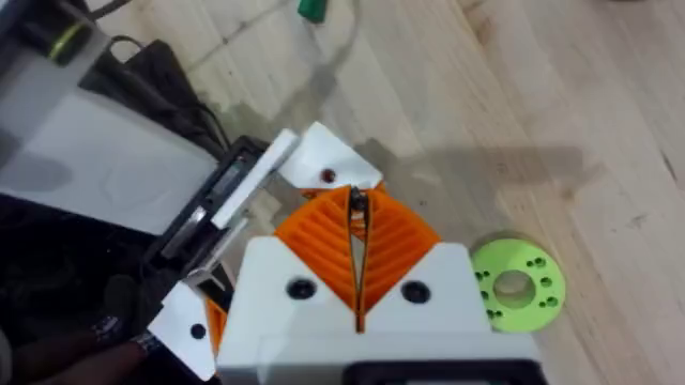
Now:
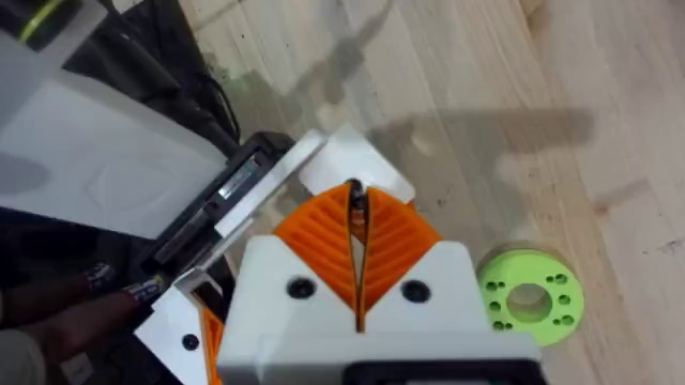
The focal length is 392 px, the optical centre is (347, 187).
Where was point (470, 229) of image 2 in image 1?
[451, 225]
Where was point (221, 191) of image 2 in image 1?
[214, 189]
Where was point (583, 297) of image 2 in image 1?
[564, 278]
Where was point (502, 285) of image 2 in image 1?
[487, 273]
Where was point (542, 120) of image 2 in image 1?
[502, 119]
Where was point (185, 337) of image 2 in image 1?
[193, 327]
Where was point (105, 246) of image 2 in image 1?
[112, 299]
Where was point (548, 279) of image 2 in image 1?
[528, 264]
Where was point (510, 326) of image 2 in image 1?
[499, 314]
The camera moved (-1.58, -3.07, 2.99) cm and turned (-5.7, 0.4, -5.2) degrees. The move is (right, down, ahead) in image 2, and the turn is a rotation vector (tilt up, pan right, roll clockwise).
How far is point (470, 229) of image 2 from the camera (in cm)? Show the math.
Match in image 1: (451, 225)
Lens distortion: small
Without the rotation = (451, 225) rotated by (5.7, -0.4, 5.2) degrees = (445, 195)
Disparity in y = 195 - 229 = -34 px
Pixels from centre = 195 - 187 = 8 px
Depth = (focal length * move down - pixels from centre * move ahead) / disparity = (392 * (-3.07) - 8 * 2.99) / (-34) = (-1203.44 - 23.92) / (-34) = -1227.36 / (-34) = 36.1 cm
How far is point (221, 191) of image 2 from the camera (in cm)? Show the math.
Match in image 1: (214, 189)
Lens distortion: small
Without the rotation = (214, 189) rotated by (5.7, -0.4, 5.2) degrees = (212, 138)
Disparity in y = 138 - 191 = -53 px
Pixels from centre = 138 - 187 = -49 px
Depth = (focal length * move down - pixels from centre * move ahead) / disparity = (392 * (-3.07) - (-49) * 2.99) / (-53) = (-1203.44 - (-146.51)) / (-53) = -1056.93 / (-53) = 19.9 cm
